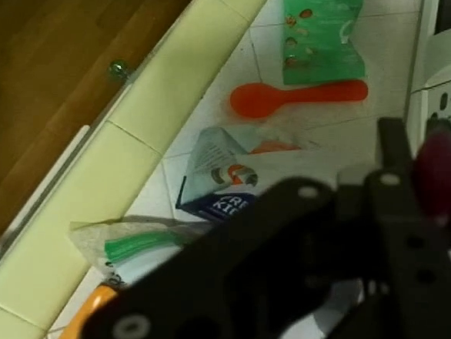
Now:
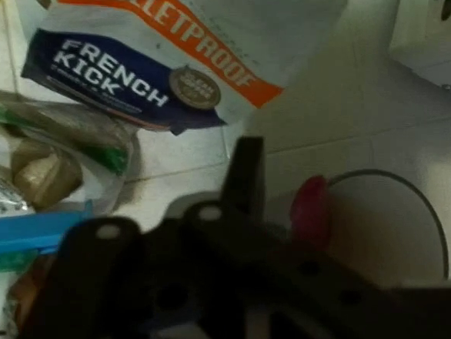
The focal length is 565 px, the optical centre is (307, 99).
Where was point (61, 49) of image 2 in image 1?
[219, 201]
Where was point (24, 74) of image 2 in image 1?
[178, 207]
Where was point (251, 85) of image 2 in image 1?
hidden
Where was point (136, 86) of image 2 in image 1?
hidden
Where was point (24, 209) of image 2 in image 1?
hidden
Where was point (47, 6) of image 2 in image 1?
[220, 183]
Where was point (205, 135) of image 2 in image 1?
hidden
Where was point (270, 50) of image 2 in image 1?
hidden
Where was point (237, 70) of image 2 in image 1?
hidden
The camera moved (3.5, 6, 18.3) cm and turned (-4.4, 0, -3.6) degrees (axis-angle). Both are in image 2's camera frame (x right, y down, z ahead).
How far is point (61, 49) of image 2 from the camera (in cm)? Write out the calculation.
In image 1: (219, 201)
Lens distortion: small
Corrected for the turn = (219, 201) rotated by (4.4, 0, 3.6) degrees = (215, 151)
Disparity in x = 215 − 61 = 154 px
Pixels from centre = 215 − 307 = -92 px
Depth = (focal length × move right − pixels from centre × move ahead) / disparity = (565 × 3.5 − (-92) × 18.3) / 154 = (1977.5 − (-1683.6)) / 154 = 3661.1 / 154 = 23.8 cm
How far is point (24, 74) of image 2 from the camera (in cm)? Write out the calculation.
In image 1: (178, 207)
Lens distortion: small
Corrected for the turn = (178, 207) rotated by (4.4, 0, 3.6) degrees = (174, 154)
Disparity in x = 174 − 24 = 150 px
Pixels from centre = 174 − 307 = -133 px
Depth = (focal length × move right − pixels from centre × move ahead) / disparity = (565 × 3.5 − (-133) × 18.3) / 150 = (1977.5 − (-2433.9)) / 150 = 4411.4 / 150 = 29.4 cm
